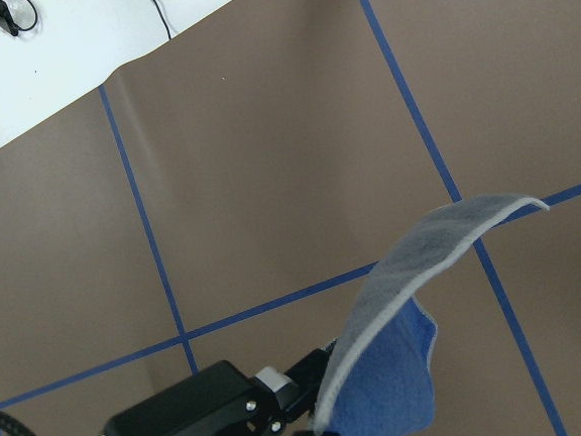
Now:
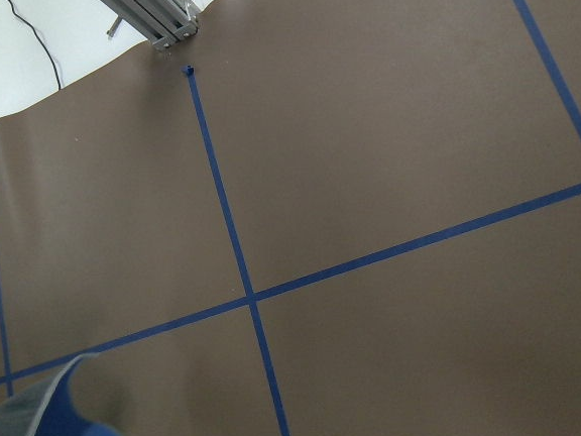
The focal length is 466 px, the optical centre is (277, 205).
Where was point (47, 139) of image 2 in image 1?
[187, 82]
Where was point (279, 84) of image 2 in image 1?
out of view
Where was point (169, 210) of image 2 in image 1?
[355, 145]
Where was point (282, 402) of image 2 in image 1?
[524, 334]
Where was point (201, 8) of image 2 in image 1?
out of view
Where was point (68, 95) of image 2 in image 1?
[205, 30]
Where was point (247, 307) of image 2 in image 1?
hidden
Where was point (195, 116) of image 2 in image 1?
[373, 37]
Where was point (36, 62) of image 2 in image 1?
[133, 1]
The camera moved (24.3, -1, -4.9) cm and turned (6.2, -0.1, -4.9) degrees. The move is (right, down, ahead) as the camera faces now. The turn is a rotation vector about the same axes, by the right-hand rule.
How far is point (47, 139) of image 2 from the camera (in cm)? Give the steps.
Match in image 1: (187, 82)
Lens distortion: small
Corrected for the turn = (187, 82) rotated by (-6.2, 0.1, 4.9) degrees = (198, 128)
Shift in x = 198 - 47 = 151 px
Pixels from centre = 198 - 277 = -79 px
Depth = (focal length · move right - pixels from centre · move ahead) / shift = (466 · 24.3 - (-79) · (-4.9)) / 151 = (11323.8 - 387.1) / 151 = 10936.7 / 151 = 72.4 cm
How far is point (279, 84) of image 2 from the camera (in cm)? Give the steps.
Match in image 1: out of view, so can't triangulate
Depth by eye ≈ 59.5 cm
